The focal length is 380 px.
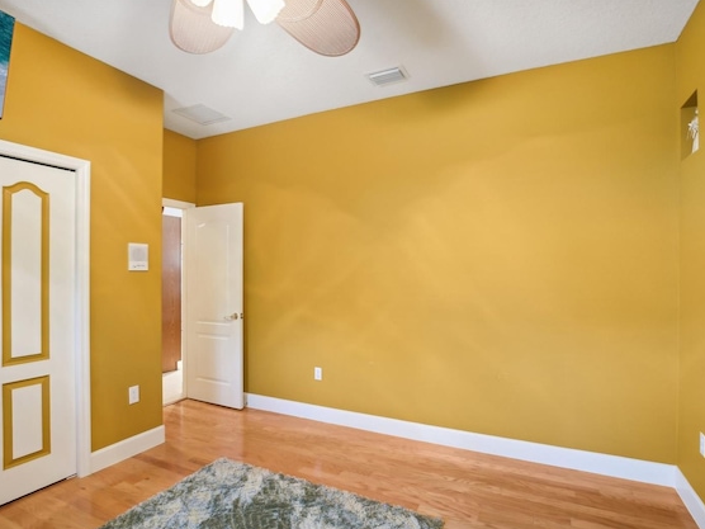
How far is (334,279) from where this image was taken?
3.52 meters

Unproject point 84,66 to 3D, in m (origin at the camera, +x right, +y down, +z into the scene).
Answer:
(-1.85, -1.36, 2.65)

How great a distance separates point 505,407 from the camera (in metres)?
2.82

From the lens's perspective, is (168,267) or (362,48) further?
(168,267)

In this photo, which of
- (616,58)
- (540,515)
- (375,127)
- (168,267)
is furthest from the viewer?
(168,267)

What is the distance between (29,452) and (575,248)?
3786mm

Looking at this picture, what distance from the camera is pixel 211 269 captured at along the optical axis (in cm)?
402

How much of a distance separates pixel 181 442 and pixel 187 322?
4.65 feet

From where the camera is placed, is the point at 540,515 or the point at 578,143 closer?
the point at 540,515

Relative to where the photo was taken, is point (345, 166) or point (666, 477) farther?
point (345, 166)

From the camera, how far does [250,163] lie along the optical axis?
3965 mm

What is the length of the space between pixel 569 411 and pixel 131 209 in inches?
139

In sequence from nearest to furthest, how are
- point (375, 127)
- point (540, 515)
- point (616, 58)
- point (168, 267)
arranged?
1. point (540, 515)
2. point (616, 58)
3. point (375, 127)
4. point (168, 267)

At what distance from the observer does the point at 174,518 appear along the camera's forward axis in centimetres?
211

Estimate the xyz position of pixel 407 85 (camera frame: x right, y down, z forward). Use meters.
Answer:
(0.45, -1.44, 3.06)

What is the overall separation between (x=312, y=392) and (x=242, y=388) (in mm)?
779

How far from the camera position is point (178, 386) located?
185 inches

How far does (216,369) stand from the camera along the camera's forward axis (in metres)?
3.97

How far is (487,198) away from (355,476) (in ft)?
7.27

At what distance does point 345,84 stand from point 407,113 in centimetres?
57

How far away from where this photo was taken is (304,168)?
367 centimetres

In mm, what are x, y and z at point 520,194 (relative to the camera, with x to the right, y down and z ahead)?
(1245, -516, 2800)

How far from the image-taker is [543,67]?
2744 mm
